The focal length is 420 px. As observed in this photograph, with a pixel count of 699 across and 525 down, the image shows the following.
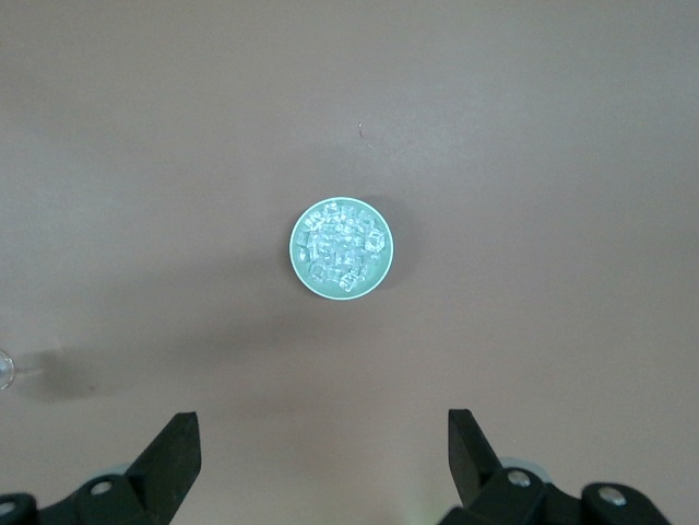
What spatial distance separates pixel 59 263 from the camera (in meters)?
0.60

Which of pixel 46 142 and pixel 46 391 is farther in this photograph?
pixel 46 391

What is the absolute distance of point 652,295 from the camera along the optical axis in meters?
0.62

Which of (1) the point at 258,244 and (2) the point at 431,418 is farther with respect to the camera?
(2) the point at 431,418

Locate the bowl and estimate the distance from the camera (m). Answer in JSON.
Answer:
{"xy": [294, 251], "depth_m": 0.554}

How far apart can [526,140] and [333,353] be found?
0.41m

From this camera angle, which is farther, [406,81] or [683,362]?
[683,362]

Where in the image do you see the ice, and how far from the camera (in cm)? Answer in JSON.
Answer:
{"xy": [340, 246], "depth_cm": 57.1}

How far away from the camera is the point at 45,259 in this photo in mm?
601

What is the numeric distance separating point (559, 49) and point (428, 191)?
25.3cm

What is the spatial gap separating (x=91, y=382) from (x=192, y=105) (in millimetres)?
437

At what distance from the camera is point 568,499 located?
4.05 inches

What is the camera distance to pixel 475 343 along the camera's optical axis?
62.8 cm

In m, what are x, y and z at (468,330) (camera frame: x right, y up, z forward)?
(0.171, -0.098, 0.624)

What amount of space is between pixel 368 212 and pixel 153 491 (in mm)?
468

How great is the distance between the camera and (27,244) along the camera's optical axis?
59.7 cm

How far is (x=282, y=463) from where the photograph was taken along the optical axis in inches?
26.03

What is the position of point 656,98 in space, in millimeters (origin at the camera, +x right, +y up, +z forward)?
(414, 224, 568)

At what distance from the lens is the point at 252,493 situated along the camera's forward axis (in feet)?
2.20
